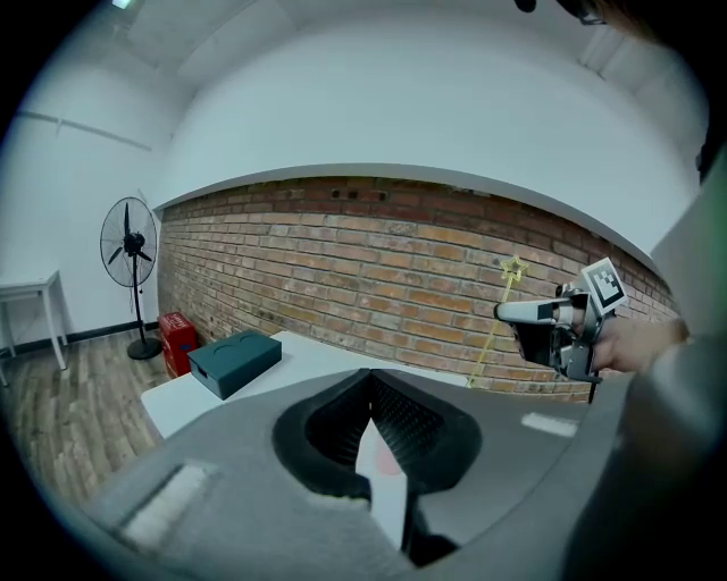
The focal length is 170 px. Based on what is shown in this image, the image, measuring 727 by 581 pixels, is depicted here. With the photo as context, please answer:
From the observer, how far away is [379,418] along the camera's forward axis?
9.0 cm

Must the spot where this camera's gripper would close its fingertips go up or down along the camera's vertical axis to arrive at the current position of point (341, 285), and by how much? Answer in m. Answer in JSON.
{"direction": "up", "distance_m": 0.068}

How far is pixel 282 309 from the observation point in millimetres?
743

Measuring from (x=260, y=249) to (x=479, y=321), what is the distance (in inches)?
39.44

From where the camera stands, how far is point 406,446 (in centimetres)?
6.7

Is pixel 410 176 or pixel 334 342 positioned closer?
pixel 410 176

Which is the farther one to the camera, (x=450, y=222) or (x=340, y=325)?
(x=340, y=325)

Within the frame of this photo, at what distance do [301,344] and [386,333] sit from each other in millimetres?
344

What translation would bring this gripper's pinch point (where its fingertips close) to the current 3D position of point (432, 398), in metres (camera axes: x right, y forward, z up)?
(0.023, -0.043, 0.003)

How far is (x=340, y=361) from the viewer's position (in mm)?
589

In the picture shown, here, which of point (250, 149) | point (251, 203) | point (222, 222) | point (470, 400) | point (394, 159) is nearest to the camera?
point (470, 400)

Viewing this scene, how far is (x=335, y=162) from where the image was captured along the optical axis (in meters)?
0.49

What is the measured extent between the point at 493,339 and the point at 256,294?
1.07m

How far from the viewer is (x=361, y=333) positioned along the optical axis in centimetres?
65.7

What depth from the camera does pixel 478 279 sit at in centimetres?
54.0

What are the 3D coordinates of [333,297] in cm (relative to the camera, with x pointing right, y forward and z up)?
(-12.6, 67.5, -3.5)

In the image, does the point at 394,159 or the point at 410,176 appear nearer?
the point at 394,159

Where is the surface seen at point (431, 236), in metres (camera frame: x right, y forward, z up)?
(0.234, 0.571, 0.187)

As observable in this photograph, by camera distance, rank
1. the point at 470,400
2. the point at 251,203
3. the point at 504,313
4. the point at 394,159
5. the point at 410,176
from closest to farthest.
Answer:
the point at 470,400 < the point at 504,313 < the point at 394,159 < the point at 410,176 < the point at 251,203

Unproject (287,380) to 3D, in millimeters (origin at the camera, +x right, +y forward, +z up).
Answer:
(-218, 429, -261)

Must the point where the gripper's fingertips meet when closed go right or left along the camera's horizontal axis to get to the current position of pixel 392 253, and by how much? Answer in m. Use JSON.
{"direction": "right", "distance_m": 0.091}

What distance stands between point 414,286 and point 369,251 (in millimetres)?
207

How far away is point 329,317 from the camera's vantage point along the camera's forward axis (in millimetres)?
685

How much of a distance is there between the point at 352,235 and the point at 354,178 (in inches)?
9.41

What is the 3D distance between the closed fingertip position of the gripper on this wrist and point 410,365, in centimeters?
58.8

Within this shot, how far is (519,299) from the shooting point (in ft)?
1.65

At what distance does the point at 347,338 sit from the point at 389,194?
586mm
